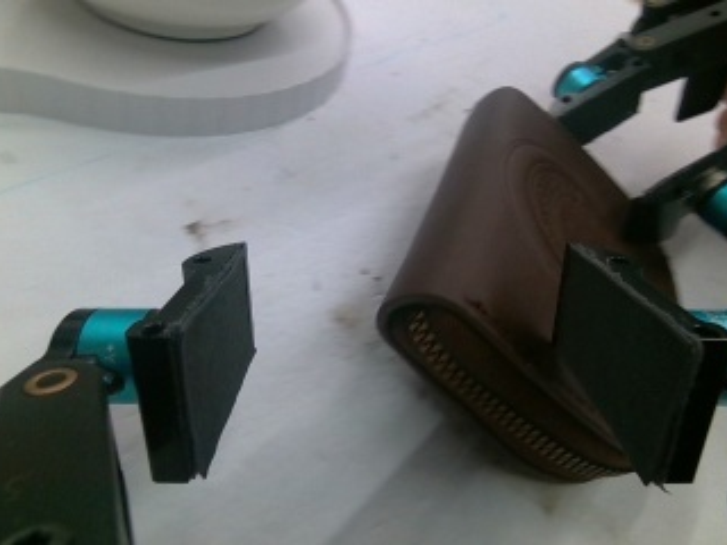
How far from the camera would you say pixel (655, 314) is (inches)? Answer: 2.9 in, roughly.
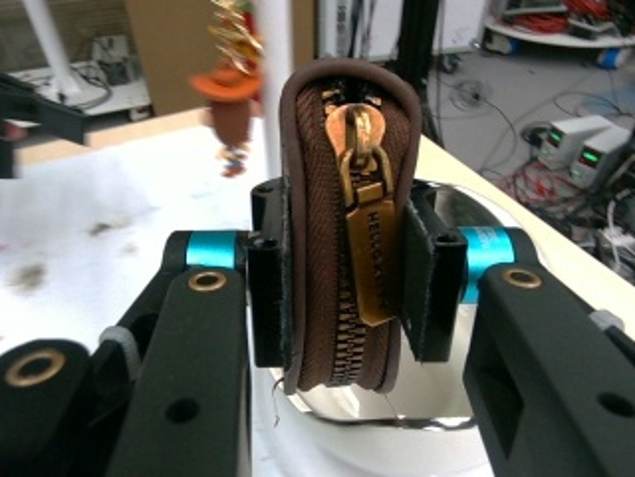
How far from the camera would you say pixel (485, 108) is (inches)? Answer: 79.8 in, roughly.
